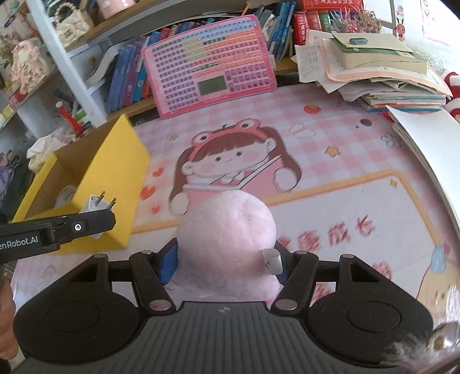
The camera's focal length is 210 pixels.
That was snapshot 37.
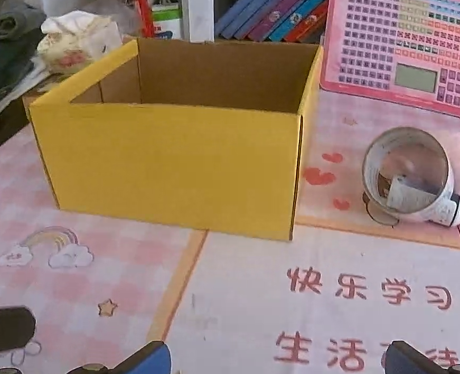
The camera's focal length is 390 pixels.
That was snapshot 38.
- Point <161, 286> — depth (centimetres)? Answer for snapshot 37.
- 6.7 centimetres
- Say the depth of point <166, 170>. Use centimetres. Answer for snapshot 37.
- 39.6 centimetres
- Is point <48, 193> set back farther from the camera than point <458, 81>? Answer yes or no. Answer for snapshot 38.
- no
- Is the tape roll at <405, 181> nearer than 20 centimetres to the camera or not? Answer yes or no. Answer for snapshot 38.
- no
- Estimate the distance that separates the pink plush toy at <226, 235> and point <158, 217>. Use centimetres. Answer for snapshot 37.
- 23.3 centimetres
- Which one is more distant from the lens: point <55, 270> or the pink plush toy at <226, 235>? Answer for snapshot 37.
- point <55, 270>
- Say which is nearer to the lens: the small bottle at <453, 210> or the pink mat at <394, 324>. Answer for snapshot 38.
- the pink mat
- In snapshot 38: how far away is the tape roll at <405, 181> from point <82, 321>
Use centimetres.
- 31.7 centimetres
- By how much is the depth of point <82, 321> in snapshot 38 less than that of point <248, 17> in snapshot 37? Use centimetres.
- 13.0 centimetres
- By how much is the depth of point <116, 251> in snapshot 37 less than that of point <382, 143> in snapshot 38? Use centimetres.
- 5.5 centimetres
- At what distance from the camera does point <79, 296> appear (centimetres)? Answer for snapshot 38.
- 29.4 centimetres
